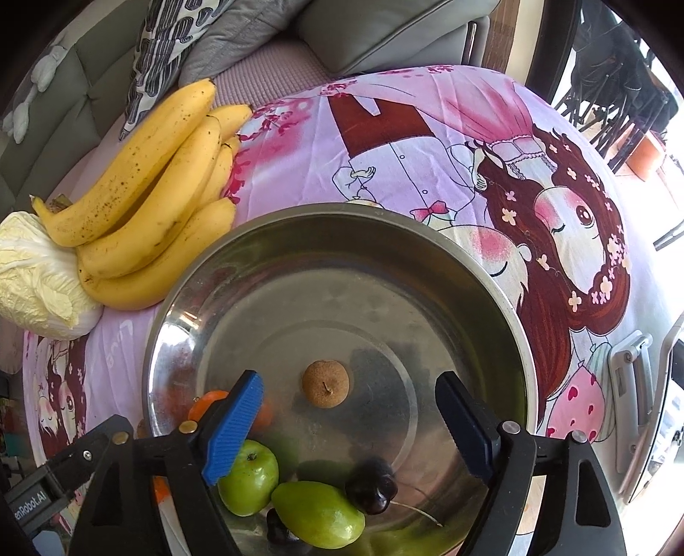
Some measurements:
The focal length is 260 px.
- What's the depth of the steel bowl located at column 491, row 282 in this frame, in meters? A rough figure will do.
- It's about 0.12 m away.
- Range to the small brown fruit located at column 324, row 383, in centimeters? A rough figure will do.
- Approximately 13 cm.
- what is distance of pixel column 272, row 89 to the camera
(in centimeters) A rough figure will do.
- Roughly 26 cm.
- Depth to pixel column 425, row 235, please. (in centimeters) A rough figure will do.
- About 13 cm from the camera.
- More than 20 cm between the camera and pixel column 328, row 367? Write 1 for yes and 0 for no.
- 0
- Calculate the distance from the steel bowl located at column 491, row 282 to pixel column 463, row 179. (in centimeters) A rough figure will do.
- Roughly 10 cm in a straight line.
